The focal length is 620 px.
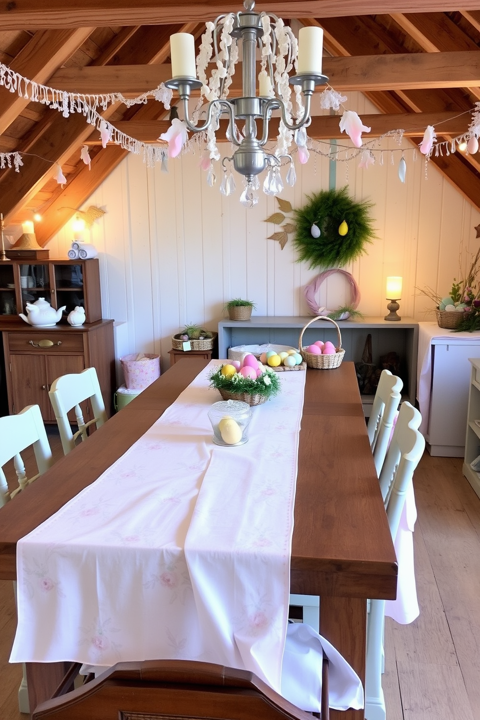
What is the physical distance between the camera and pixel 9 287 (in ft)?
15.2

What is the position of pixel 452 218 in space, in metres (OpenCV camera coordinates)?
(1.61, -1.07, 4.66)

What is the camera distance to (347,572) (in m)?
1.31

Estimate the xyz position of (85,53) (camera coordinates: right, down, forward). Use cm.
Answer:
(-96, -191, 383)

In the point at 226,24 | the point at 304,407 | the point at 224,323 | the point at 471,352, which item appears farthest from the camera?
the point at 224,323

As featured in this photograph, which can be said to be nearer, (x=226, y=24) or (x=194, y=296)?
(x=226, y=24)

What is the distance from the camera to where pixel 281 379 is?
2881 mm

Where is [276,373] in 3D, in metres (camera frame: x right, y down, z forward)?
(0.17, 0.06, 2.85)

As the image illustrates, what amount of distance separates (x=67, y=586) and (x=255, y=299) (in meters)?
3.77

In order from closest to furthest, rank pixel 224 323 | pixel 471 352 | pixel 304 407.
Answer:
pixel 304 407 → pixel 471 352 → pixel 224 323

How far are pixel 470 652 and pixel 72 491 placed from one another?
150 cm

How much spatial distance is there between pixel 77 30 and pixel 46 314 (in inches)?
78.8

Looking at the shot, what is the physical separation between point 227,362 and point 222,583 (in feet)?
6.47

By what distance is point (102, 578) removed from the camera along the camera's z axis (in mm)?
1376

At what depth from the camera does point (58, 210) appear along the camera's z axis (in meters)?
4.93

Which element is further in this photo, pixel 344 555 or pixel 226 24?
pixel 226 24

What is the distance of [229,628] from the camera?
133cm

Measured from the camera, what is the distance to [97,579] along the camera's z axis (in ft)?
4.51

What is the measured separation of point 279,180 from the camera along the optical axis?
6.33 feet

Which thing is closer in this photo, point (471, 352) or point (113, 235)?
point (471, 352)

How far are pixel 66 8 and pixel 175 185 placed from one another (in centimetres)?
248

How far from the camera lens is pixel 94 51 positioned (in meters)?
3.90

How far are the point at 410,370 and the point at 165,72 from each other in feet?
8.52
